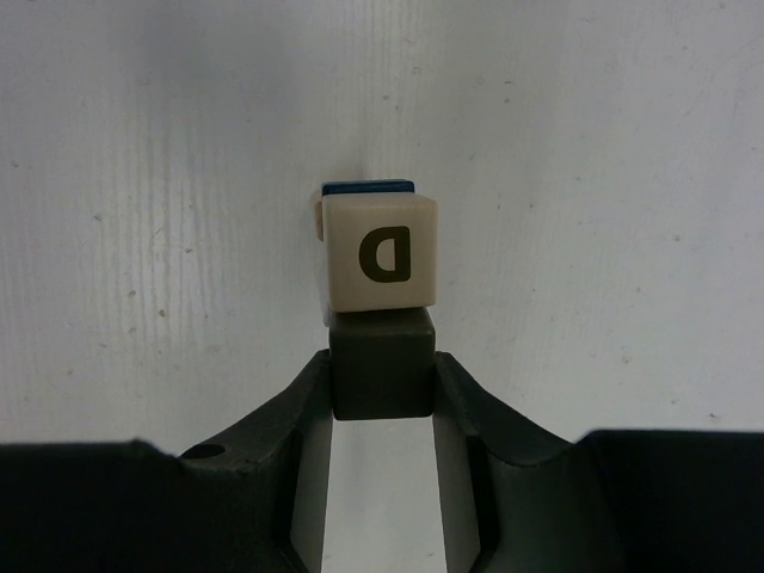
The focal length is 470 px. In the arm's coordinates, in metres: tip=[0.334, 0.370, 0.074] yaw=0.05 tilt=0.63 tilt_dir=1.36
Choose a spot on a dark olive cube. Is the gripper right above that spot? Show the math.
Dark olive cube: at (380, 349)
Spot straight below the gripper: (387, 350)
Offset right in the picture ≈ -0.006 m
Offset up in the picture ≈ 0.009 m
Picture right, in the arm's axes = (cos(yaw), sin(yaw)) = (cos(0.05), sin(0.05)) = (0.999, 0.050)
Picture up, in the arm's axes = (-sin(yaw), cos(yaw)) = (-0.050, 0.999)
Move = offset right * picture right + offset up * picture up = -0.006 * (0.999, 0.050) + 0.009 * (-0.050, 0.999) = (-0.006, 0.009) m
New position = tip + move = (0.334, 0.370) + (-0.006, 0.009) = (0.328, 0.379) m
Distance to move = sqrt((-0.006)^2 + 0.009^2) = 0.011 m
Lined up (within 0.02 m)? 0.011 < 0.02, so yes
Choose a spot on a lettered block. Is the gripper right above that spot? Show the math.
Lettered block: at (380, 235)
Spot straight below the gripper: (387, 350)
Offset right in the picture ≈ -0.004 m
Offset up in the picture ≈ 0.038 m
Picture right, in the arm's axes = (cos(yaw), sin(yaw)) = (cos(0.05), sin(0.05)) = (0.999, 0.050)
Picture up, in the arm's axes = (-sin(yaw), cos(yaw)) = (-0.050, 0.999)
Move = offset right * picture right + offset up * picture up = -0.004 * (0.999, 0.050) + 0.038 * (-0.050, 0.999) = (-0.006, 0.038) m
New position = tip + move = (0.334, 0.370) + (-0.006, 0.038) = (0.328, 0.408) m
Distance to move = sqrt((-0.006)^2 + 0.038^2) = 0.038 m
Lined up (within 0.02 m)? 0.038 >= 0.02, so no
